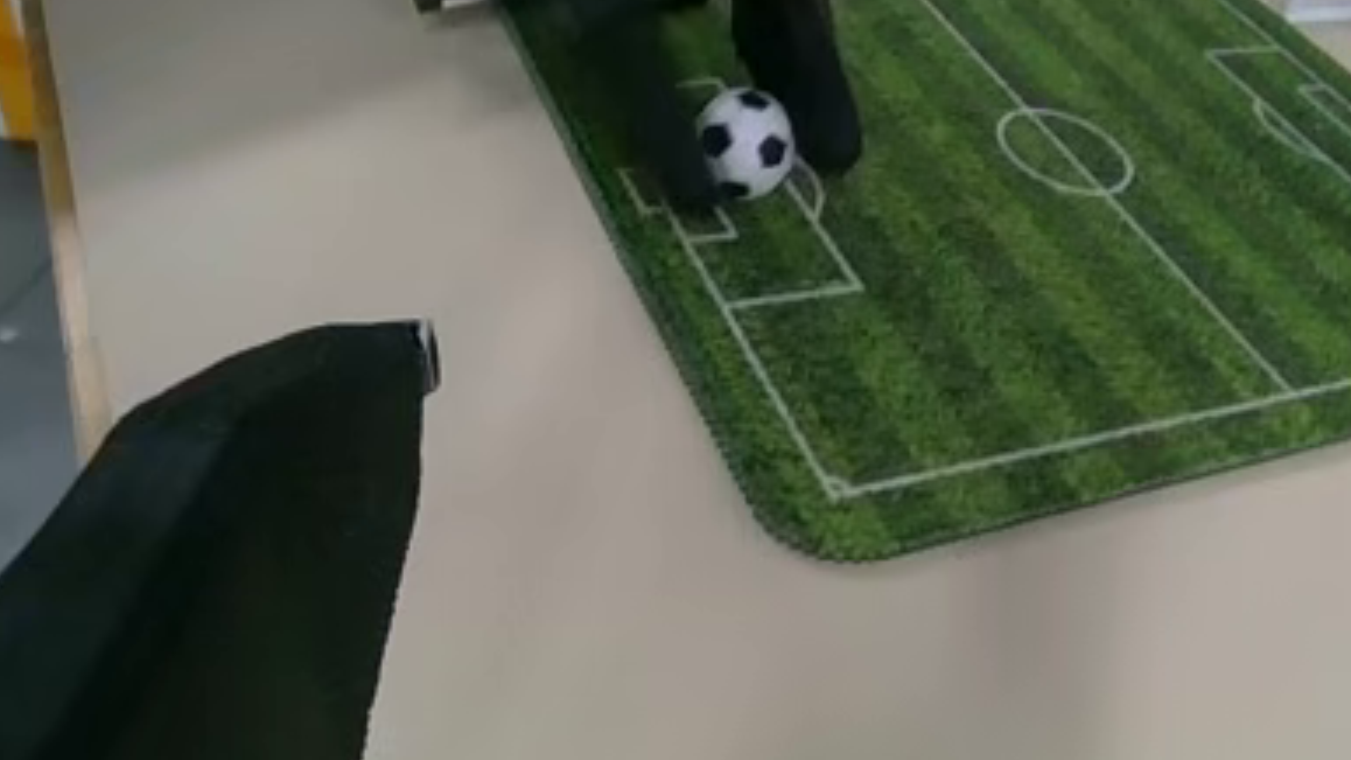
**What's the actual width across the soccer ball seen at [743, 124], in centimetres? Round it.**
Around 2 cm

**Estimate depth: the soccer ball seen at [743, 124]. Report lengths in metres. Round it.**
Around 0.27 m

